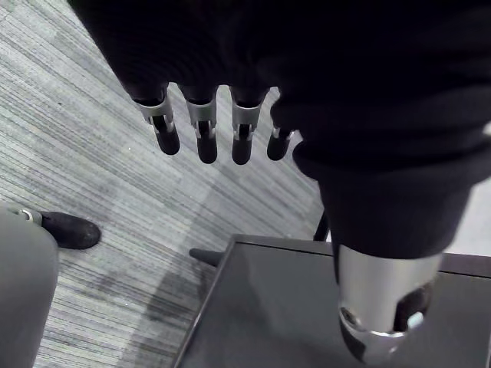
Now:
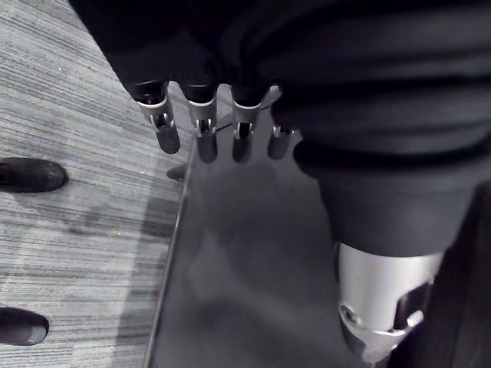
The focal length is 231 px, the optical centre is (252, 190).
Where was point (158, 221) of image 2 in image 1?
[167, 298]
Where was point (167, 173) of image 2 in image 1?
[190, 251]
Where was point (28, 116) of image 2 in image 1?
[88, 181]
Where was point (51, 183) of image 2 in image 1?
[84, 243]
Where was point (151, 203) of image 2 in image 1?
[167, 278]
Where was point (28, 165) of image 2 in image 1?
[72, 226]
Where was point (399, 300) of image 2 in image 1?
on the gripper
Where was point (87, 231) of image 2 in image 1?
[97, 296]
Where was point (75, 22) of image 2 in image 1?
hidden
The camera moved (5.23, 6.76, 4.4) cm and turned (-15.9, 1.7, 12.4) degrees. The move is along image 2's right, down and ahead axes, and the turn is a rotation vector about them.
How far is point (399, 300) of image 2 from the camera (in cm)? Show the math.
In image 1: it moves with the camera, so can't triangulate
Estimated depth ≈ 7.0 cm
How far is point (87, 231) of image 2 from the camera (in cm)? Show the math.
In image 1: (97, 296)
Lens distortion: small
With the camera's turn undone = (97, 296) rotated by (15.9, -1.7, -12.4) degrees = (121, 255)
Disparity in x = 121 − 87 = 34 px
Pixels from centre = 121 − 252 = -131 px
Depth = (focal length × move right − pixels from centre × move ahead) ÷ disparity = (231 × 5.23 − (-131) × 4.4) ÷ 34 = (1208.13 − (-576.4)) ÷ 34 = 1784.53 ÷ 34 = 52.5 cm
